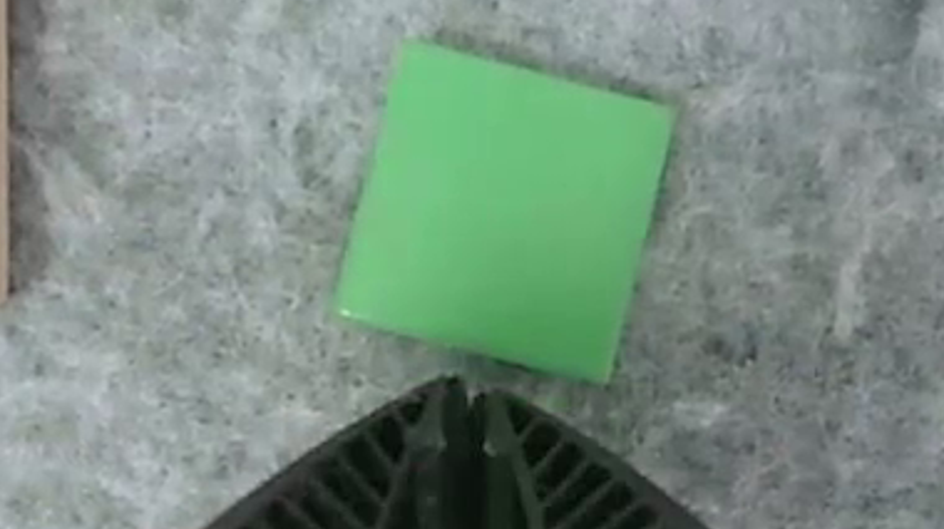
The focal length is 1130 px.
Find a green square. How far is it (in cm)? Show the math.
Position in the image: (508, 214)
Endpoints: (363, 175), (642, 248)
Size in the image = √((642 − 363)² + (248 − 175)²) = 288 px
Physical size ≈ 3.6 cm
Distance from the camera = focal length × physical size ÷ size in the image = 1130 × 3.6 ÷ 288 = 14.1 cm
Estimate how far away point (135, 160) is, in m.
0.138
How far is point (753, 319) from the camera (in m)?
0.149
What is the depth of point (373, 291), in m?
0.138
